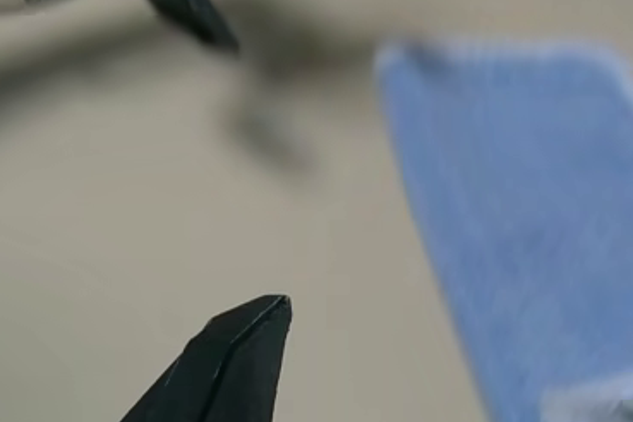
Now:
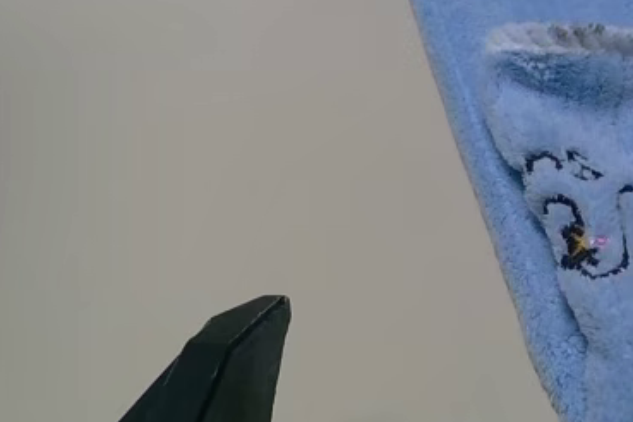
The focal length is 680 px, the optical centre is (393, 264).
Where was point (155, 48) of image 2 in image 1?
hidden
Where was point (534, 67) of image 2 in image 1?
out of view
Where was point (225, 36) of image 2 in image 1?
hidden
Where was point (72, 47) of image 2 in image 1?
[70, 400]
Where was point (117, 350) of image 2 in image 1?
out of view
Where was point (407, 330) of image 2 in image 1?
out of view
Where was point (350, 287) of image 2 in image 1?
out of view
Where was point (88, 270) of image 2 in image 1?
out of view
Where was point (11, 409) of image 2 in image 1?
out of view
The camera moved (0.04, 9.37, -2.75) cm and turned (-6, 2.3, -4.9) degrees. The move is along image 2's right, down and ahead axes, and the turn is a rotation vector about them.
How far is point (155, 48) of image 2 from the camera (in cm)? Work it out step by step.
Same point in image 1: hidden, so can't triangulate
Depth ≈ 25.1 cm
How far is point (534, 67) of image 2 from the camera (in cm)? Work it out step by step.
Same point in image 1: out of view, so can't triangulate
Depth ≈ 20.8 cm
